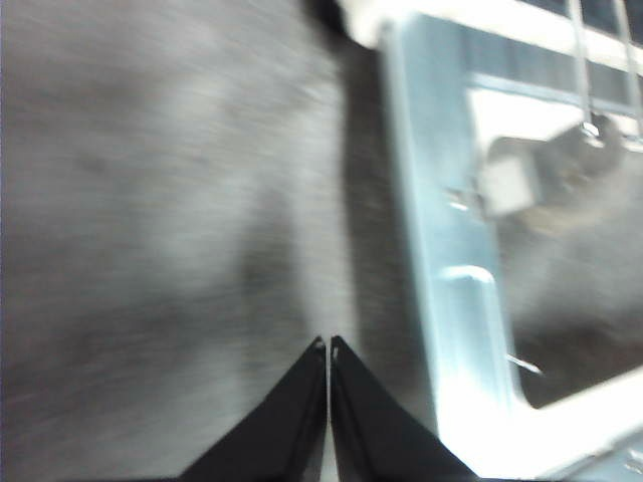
Q: How far does point 264,291 lie from the point of view of this shot (centimetres)? Just the number.
A: 14
Q: Work out how far point 267,144 is from the camera's viewpoint. Answer in centimetres. Just the number.
A: 15
Q: Which one's nearer, point 404,135 or point 504,242?
A: point 404,135
Q: I'd like the distance from the camera to point 476,342. Answer in centimetres. Just the number.
A: 13
Q: Find the distance between point 306,415 and point 267,144. Answer in centimetres. Just the number.
A: 10
Q: Estimate how far from the lens point 66,139 is. Answer in centimetres. Just the number.
A: 12
Q: depth of point 306,415
Answer in centimetres. Just the number.
A: 8
